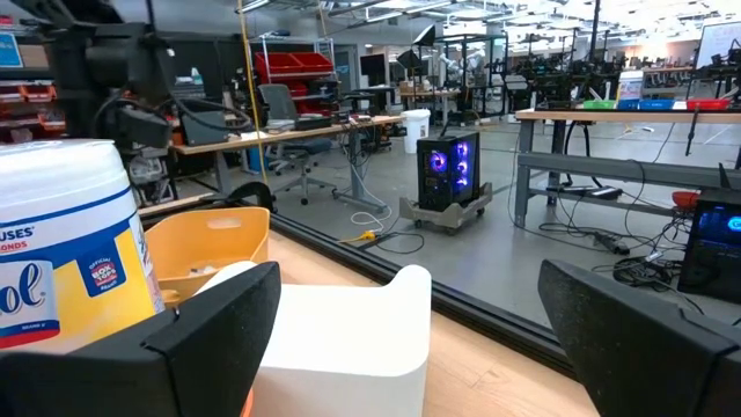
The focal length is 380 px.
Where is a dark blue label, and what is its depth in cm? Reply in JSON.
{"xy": [101, 266], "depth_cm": 16.7}
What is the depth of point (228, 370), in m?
0.077
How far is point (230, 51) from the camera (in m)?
3.748
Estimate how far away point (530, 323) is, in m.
0.364
